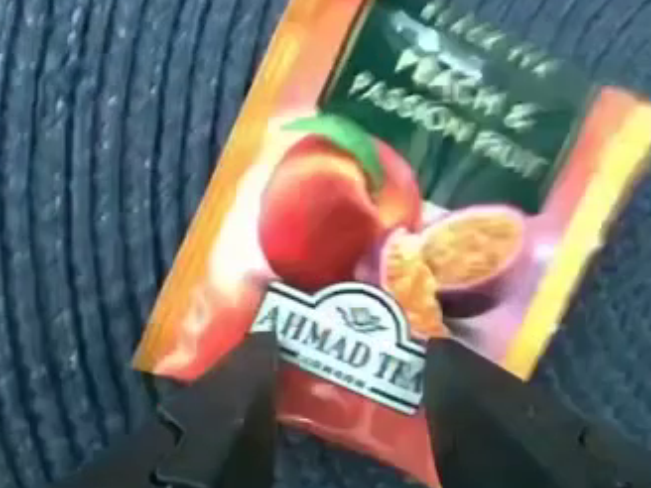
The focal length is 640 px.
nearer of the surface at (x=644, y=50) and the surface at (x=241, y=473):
the surface at (x=241, y=473)
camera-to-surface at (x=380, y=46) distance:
4.3 inches
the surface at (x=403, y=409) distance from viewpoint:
4.3 inches
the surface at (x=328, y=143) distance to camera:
4.3 inches
